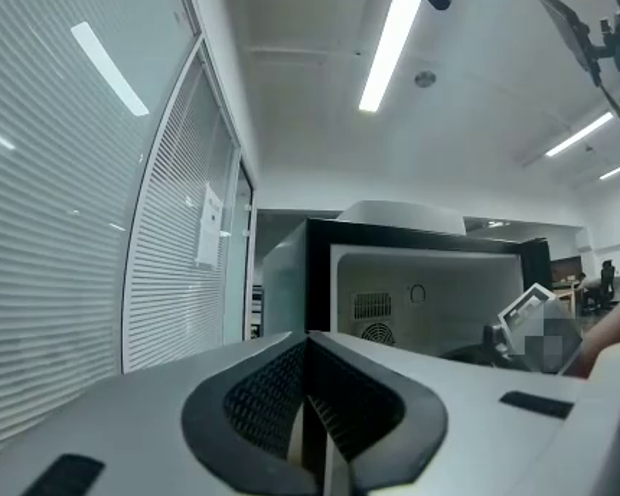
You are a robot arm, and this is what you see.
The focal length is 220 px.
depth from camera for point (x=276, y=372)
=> Roughly 3.4 inches from the viewpoint.
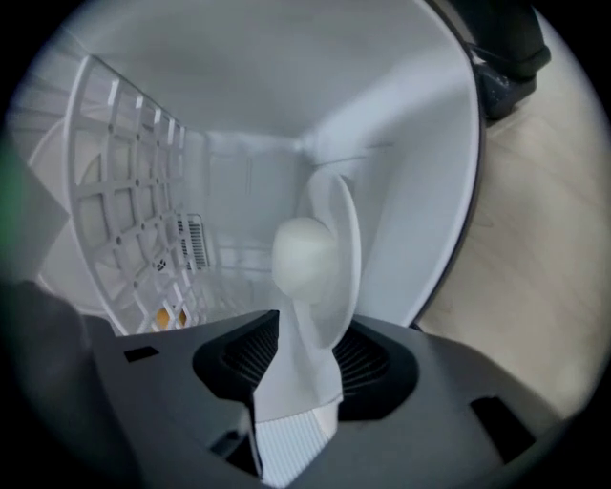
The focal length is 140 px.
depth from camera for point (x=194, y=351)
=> Roughly 1.6 inches from the viewpoint.
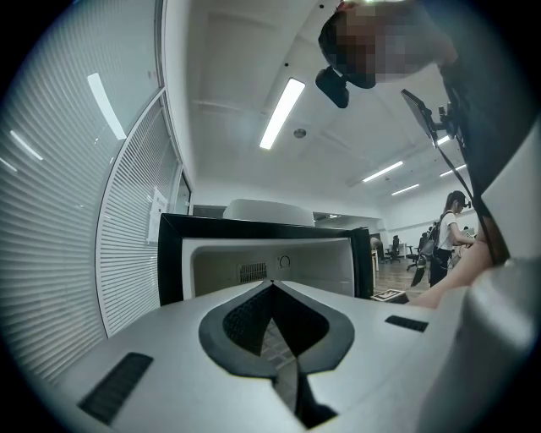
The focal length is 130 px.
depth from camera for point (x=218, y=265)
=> Roughly 12.0 inches from the viewpoint.
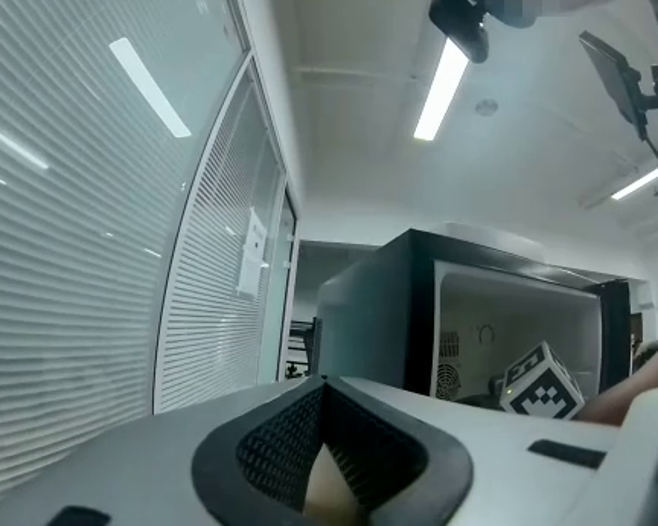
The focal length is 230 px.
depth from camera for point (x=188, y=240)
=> Roughly 28.0 inches from the viewpoint.
